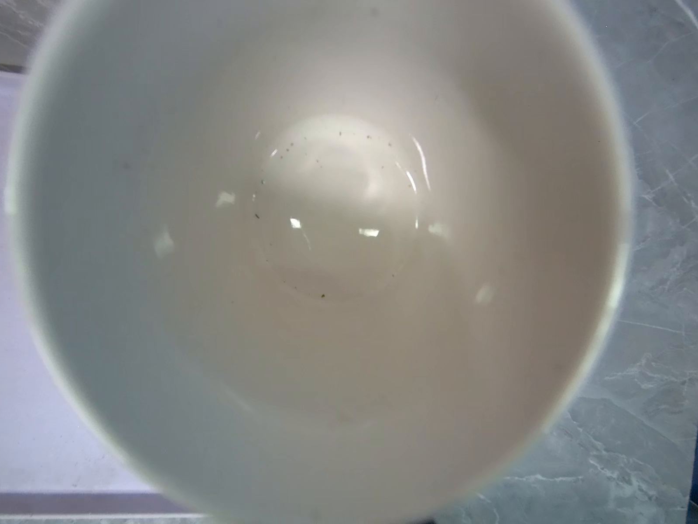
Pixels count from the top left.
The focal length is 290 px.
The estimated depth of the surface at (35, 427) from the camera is 8 inches.
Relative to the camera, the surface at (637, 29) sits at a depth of 9 inches.
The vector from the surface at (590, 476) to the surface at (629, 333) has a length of 5 inches.
